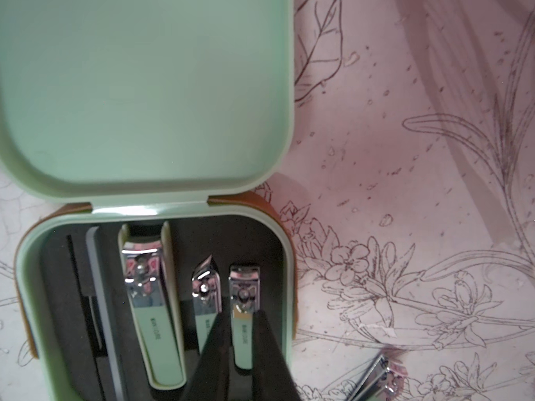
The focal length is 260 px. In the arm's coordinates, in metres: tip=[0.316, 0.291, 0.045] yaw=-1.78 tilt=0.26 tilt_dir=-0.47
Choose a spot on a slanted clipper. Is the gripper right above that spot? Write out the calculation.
Slanted clipper: pixel (207, 293)
Where the gripper would land: (240, 295)
Gap right in the image ≈ -0.014 m
Gap up in the image ≈ 0.001 m
Image right, in the arm's axes = (cos(yaw), sin(yaw)) = (cos(-1.78), sin(-1.78)) = (-0.208, -0.978)
Image up, in the arm's axes = (-sin(yaw), cos(yaw)) = (0.978, -0.208)
Move = gap right × image right + gap up × image up = -0.014 × (-0.208, -0.978) + 0.001 × (0.978, -0.208) = (0.004, 0.013) m
Target = tip + move = (0.316, 0.291) + (0.004, 0.013) = (0.320, 0.304) m
Distance to move = √(0.004² + 0.013²) = 0.014 m
Lined up (within 0.02 m)? 0.014 < 0.02, so yes
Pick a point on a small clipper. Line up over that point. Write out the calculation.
Small clipper: pixel (245, 286)
Where the gripper would land: (240, 295)
Gap right in the image ≈ 0.002 m
Gap up in the image ≈ 0.005 m
Image right, in the arm's axes = (cos(yaw), sin(yaw)) = (cos(-1.78), sin(-1.78)) = (-0.208, -0.978)
Image up, in the arm's axes = (-sin(yaw), cos(yaw)) = (0.978, -0.208)
Move = gap right × image right + gap up × image up = 0.002 × (-0.208, -0.978) + 0.005 × (0.978, -0.208) = (0.004, -0.003) m
Target = tip + move = (0.316, 0.291) + (0.004, -0.003) = (0.320, 0.288) m
Distance to move = √(0.004² + (-0.003)²) = 0.005 m
Lined up already (within 0.02 m)? 0.005 < 0.02, so yes
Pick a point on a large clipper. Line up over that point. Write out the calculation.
Large clipper: pixel (152, 314)
Where the gripper would land: (240, 295)
Gap right in the image ≈ -0.036 m
Gap up in the image ≈ -0.005 m
Image right, in the arm's axes = (cos(yaw), sin(yaw)) = (cos(-1.78), sin(-1.78)) = (-0.208, -0.978)
Image up, in the arm's axes = (-sin(yaw), cos(yaw)) = (0.978, -0.208)
Move = gap right × image right + gap up × image up = -0.036 × (-0.208, -0.978) + (-0.005) × (0.978, -0.208) = (0.003, 0.036) m
Target = tip + move = (0.316, 0.291) + (0.003, 0.036) = (0.319, 0.327) m
Distance to move = √(0.003² + 0.036²) = 0.036 m
Lined up already (within 0.02 m)? 0.036 ≥ 0.02, so no
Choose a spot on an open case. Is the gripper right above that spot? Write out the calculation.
Open case: pixel (27, 305)
Where the gripper would land: (240, 295)
Gap right in the image ≈ -0.083 m
Gap up in the image ≈ 0.002 m
Image right, in the arm's axes = (cos(yaw), sin(yaw)) = (cos(-1.78), sin(-1.78)) = (-0.208, -0.978)
Image up, in the arm's axes = (-sin(yaw), cos(yaw)) = (0.978, -0.208)
Move = gap right × image right + gap up × image up = -0.083 × (-0.208, -0.978) + 0.002 × (0.978, -0.208) = (0.019, 0.081) m
Target = tip + move = (0.316, 0.291) + (0.019, 0.081) = (0.335, 0.372) m
Distance to move = √(0.019² + 0.081²) = 0.083 m
Lined up (within 0.02 m)? 0.083 ≥ 0.02, so no
